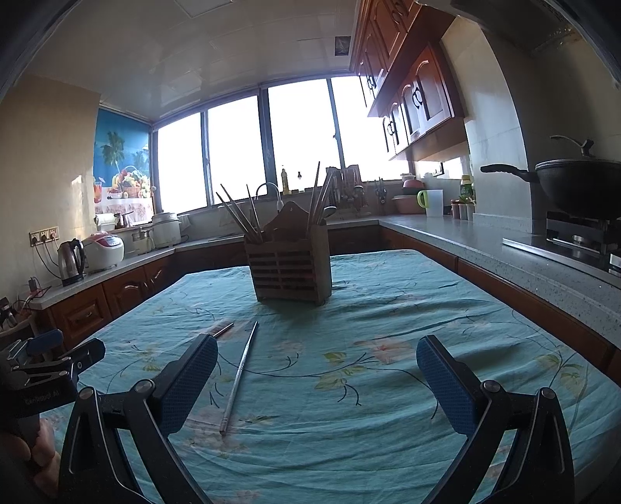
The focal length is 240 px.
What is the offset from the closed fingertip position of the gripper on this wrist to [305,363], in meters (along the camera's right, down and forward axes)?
(-0.012, 0.072, 0.124)

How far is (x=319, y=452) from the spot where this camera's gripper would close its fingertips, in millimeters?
98

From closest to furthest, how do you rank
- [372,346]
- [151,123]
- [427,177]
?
[372,346], [427,177], [151,123]

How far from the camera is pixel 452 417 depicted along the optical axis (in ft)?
0.20

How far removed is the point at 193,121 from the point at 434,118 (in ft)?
7.57

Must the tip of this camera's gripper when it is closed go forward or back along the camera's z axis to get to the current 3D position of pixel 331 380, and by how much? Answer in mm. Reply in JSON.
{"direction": "forward", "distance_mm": 88}

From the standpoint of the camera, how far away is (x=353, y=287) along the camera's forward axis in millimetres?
467

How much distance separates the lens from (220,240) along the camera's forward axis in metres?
1.50

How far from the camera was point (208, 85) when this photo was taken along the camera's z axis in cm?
165.0

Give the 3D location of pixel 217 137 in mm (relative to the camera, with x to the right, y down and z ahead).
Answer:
(-990, -1303, 2013)

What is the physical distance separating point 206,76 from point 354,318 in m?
2.37

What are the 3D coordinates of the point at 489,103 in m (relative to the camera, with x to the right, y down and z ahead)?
(0.610, -0.571, 0.520)

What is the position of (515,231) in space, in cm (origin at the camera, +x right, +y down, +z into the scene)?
(63.5, -11.0, 55.8)

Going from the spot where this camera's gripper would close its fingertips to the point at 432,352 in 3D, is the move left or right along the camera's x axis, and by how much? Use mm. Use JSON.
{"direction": "right", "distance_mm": 48}

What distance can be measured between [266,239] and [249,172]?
189.4 centimetres

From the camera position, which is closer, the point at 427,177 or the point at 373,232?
the point at 373,232

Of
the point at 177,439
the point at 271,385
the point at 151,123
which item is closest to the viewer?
the point at 177,439

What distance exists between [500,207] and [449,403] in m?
0.87

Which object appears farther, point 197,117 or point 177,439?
point 197,117

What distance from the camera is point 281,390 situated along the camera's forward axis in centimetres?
21.1

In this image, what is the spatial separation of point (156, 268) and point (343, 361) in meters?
1.50

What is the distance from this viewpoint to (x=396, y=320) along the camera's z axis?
0.32 m

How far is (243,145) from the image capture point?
202.8 cm

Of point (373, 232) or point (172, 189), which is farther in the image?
point (172, 189)

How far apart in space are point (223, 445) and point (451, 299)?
0.36m

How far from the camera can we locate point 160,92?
4.739ft

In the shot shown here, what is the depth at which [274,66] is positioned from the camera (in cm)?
158.6
